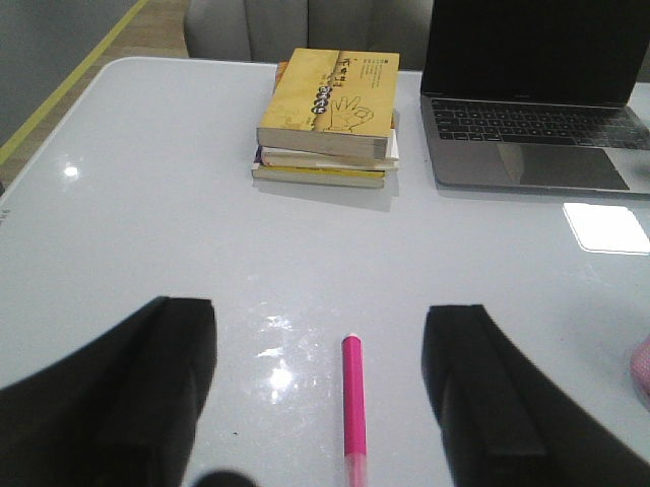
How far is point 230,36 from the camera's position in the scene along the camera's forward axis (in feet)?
3.16

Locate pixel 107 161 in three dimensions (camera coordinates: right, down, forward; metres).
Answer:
(-0.258, -0.070, 0.592)

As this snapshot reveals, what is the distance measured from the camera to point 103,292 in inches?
17.64

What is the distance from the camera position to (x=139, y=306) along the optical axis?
0.44 meters

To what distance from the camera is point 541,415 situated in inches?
2.96

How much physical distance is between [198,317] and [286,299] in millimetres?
354

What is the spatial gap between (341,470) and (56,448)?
1.036 ft

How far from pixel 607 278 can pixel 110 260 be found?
478 millimetres

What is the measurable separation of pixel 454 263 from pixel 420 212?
0.257 ft

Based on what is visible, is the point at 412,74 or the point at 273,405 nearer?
the point at 273,405

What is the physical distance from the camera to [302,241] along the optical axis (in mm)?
506

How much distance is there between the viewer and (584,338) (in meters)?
0.43

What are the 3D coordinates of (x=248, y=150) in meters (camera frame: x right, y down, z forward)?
(-0.097, -0.088, 0.622)

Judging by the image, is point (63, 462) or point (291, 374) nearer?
point (63, 462)

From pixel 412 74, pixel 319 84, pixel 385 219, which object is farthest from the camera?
pixel 412 74

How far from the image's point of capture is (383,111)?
570mm

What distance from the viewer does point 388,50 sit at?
1003mm

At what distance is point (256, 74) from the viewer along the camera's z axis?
0.77m

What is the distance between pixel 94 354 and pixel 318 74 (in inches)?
23.47

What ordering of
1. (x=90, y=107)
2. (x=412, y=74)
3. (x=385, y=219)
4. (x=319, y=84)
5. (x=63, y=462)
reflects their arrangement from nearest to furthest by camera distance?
(x=63, y=462) → (x=385, y=219) → (x=319, y=84) → (x=90, y=107) → (x=412, y=74)

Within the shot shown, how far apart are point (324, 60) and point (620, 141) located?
400mm

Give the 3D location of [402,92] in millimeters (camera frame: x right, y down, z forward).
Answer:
(115, -193, 749)
